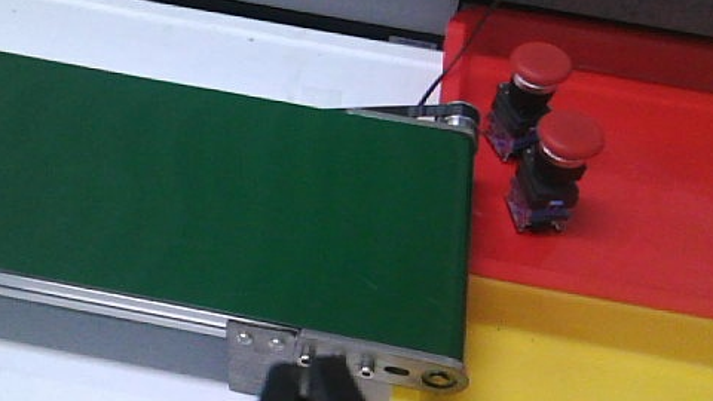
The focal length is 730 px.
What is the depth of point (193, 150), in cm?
40.3
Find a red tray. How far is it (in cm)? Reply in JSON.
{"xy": [673, 229], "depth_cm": 47.9}
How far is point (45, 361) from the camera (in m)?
0.396
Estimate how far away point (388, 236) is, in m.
0.375
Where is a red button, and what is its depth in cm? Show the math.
Pixel: (541, 64)
Edge pixels: (511, 64), (571, 64)
Size in pixels = 571 - 511 = 60 px
Actual size ≈ 3.6 cm
Distance = focal length * actual size / size in pixels = 730 * 3.6 / 60 = 43.8 cm
